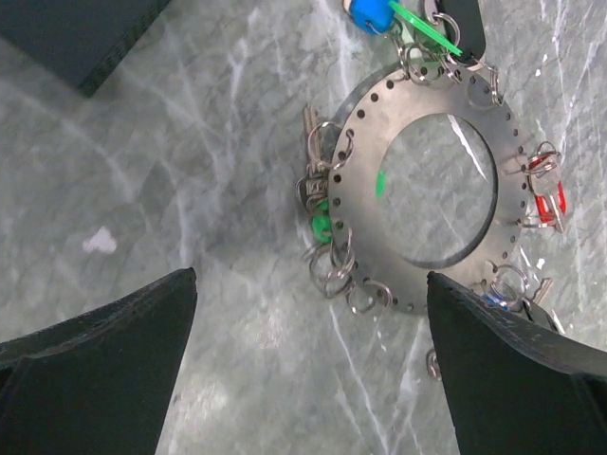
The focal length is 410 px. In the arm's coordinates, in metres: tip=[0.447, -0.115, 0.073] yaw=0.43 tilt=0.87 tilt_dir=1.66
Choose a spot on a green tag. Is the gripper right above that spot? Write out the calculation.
Green tag: pixel (435, 37)
Spot straight below the gripper: (272, 255)
Error right in the picture ≈ 0.076 m
Error up in the picture ≈ 0.107 m
Picture right, in the arm's axes = (cos(yaw), sin(yaw)) = (cos(0.43), sin(0.43)) = (0.909, 0.417)
Picture up, in the arm's axes = (-sin(yaw), cos(yaw)) = (-0.417, 0.909)
Move = error right × picture right + error up × picture up = 0.076 × (0.909, 0.417) + 0.107 × (-0.417, 0.909) = (0.024, 0.129) m
New position = tip + move = (0.447, -0.115) + (0.024, 0.129) = (0.471, 0.014) m
Length of the move = √(0.024² + 0.129²) = 0.131 m
Lined up (within 0.02 m)? 0.131 ≥ 0.02, so no
